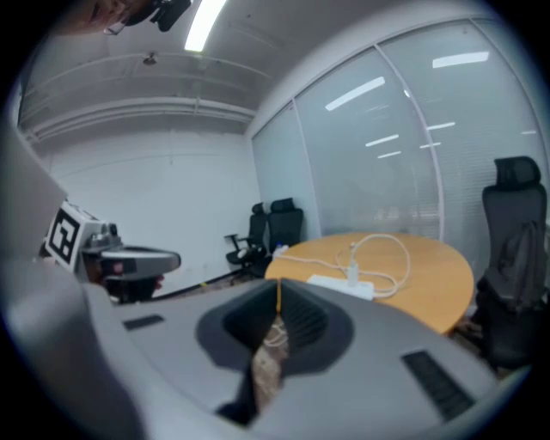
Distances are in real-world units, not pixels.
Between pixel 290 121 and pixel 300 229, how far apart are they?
1315 millimetres

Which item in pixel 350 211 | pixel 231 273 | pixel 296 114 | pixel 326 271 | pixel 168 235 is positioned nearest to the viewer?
pixel 326 271

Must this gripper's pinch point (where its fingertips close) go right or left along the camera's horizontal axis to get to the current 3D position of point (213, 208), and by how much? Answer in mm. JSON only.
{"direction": "left", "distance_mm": 1020}

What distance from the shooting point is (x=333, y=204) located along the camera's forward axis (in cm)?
118.9

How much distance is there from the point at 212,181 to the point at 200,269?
140.7cm

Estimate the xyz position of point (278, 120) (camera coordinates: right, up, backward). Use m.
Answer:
(-0.005, 1.318, -1.530)

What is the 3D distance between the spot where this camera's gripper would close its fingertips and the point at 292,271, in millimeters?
509

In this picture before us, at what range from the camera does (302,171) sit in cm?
141.8

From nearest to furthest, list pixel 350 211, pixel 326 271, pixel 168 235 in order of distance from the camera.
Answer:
pixel 326 271 < pixel 350 211 < pixel 168 235

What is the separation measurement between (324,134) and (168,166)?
84.18 inches

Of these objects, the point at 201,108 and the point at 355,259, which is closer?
the point at 355,259

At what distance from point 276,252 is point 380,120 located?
155.8 centimetres

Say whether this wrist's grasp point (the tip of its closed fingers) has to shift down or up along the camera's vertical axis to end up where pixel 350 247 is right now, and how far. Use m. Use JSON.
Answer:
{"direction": "down", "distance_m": 0.131}

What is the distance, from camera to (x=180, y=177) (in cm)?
164.1

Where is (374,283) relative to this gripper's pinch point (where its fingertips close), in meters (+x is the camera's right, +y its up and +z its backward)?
(0.336, -0.174, -0.250)

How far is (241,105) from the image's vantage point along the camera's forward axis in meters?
2.03

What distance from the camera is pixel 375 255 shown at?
538 millimetres

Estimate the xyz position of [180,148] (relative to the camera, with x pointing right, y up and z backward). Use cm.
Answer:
(-153.7, 108.9, -161.6)

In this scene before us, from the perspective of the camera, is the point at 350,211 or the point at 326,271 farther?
the point at 350,211

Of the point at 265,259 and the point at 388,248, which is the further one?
the point at 265,259

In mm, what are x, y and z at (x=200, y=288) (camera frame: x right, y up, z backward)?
(-1228, -1125, -1717)

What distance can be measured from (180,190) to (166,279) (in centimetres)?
135.5

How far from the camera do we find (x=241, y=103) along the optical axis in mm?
2034

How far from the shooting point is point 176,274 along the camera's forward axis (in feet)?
5.09

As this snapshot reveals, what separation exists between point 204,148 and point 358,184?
226.1cm

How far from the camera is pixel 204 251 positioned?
5.967 feet

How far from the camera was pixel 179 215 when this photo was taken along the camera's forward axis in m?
1.63
